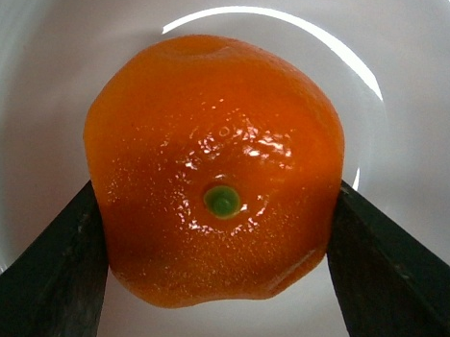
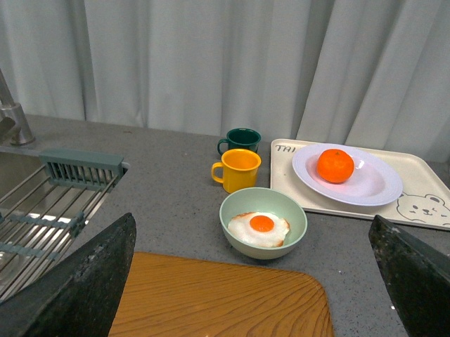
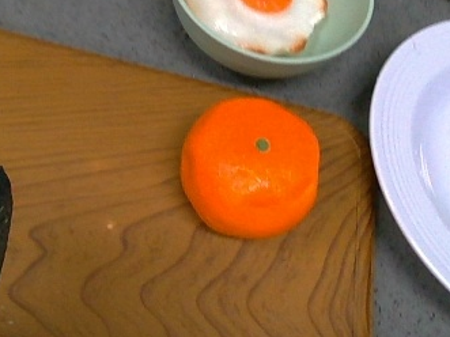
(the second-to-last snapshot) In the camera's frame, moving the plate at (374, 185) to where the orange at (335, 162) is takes 9.9 cm left, 4.8 cm up and 3.2 cm back.
